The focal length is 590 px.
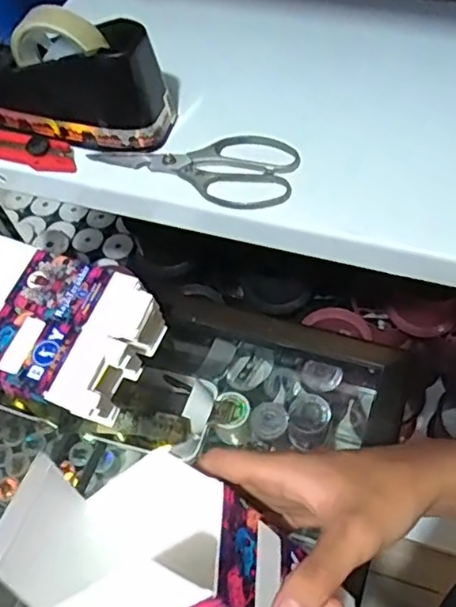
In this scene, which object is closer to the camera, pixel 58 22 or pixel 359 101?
pixel 58 22

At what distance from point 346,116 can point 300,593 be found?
0.659 metres

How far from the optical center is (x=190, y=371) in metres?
0.853

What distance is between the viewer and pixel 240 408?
2.689ft

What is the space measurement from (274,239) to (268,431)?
35.0cm

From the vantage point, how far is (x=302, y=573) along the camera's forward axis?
0.276 meters

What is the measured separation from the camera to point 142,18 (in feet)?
2.533

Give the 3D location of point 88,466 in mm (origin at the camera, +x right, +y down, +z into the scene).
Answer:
(-258, 306, 1114)

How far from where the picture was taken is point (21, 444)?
1.177 meters

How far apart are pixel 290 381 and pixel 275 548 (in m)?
0.498

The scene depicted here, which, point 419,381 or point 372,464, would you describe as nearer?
point 372,464

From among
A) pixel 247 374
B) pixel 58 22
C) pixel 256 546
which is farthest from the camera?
pixel 247 374

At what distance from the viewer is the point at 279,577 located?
12.69 inches

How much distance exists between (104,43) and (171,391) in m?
0.473

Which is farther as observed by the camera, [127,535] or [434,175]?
[434,175]

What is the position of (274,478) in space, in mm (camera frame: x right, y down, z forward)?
(27, 99, 327)

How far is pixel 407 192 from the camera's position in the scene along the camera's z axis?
34.33 inches

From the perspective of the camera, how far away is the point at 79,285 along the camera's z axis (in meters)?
0.614

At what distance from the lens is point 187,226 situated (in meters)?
0.570

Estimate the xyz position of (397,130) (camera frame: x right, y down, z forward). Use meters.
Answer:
(0.231, -0.234, 0.791)

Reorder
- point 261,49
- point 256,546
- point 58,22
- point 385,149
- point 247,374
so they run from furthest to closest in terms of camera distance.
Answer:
1. point 247,374
2. point 385,149
3. point 261,49
4. point 58,22
5. point 256,546

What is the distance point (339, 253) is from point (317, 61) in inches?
12.49

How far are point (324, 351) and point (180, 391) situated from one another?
298mm
